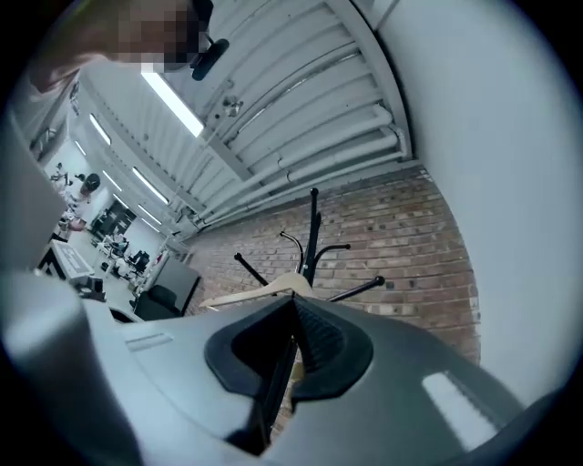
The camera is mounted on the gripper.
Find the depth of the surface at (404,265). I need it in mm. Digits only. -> 546
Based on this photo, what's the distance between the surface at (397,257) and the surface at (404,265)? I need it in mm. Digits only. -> 56
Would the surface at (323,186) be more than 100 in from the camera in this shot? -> No
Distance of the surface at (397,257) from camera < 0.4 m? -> No
